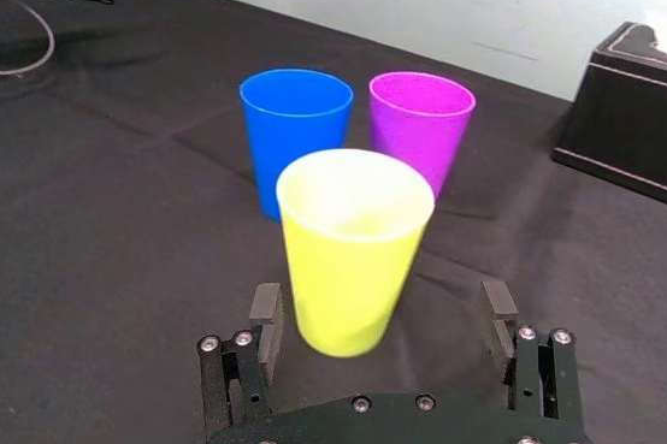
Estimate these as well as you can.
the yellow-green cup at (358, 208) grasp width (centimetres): 5.4
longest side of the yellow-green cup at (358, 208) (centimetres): 9.1
